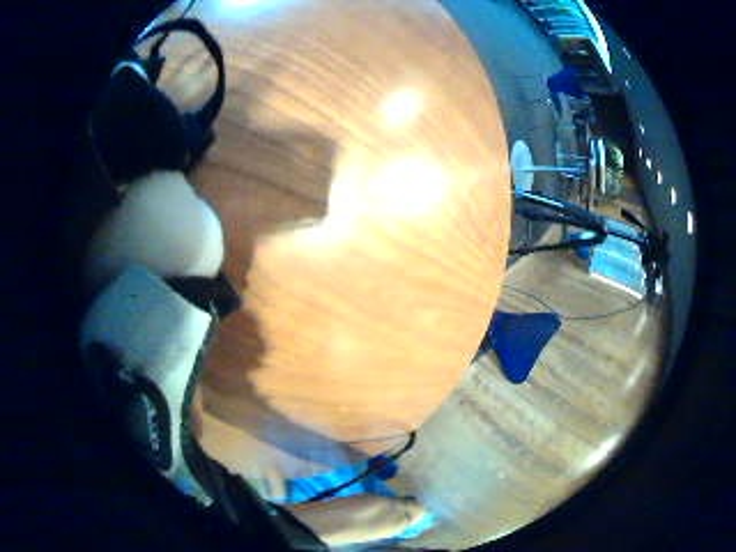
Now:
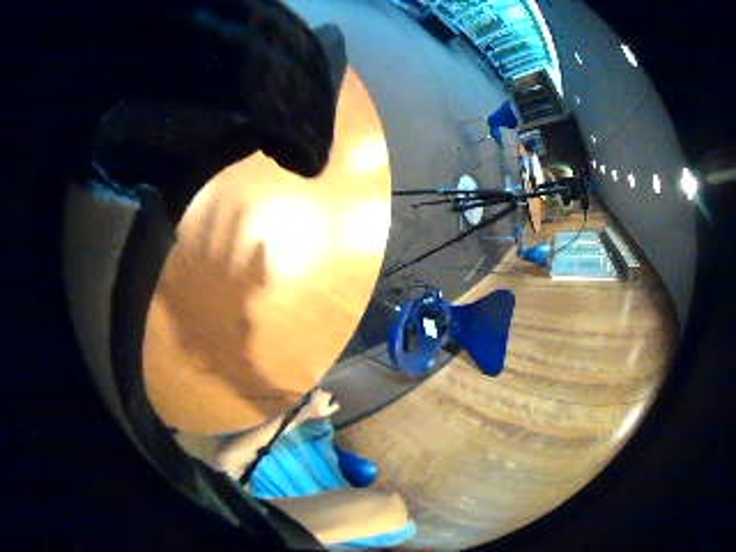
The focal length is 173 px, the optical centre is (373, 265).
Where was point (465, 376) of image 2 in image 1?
[489, 378]
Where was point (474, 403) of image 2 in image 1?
[491, 410]
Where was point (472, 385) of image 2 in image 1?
[494, 390]
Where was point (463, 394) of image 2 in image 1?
[484, 399]
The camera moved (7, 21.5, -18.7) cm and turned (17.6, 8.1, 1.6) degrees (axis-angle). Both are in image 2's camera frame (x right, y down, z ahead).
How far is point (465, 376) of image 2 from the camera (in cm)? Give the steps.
In image 1: (489, 378)
Lens distortion: too large to triangulate
Depth ~ 80.4 cm
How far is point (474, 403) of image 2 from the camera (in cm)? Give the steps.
In image 1: (491, 410)
Lens distortion: too large to triangulate
Depth ~ 62.1 cm
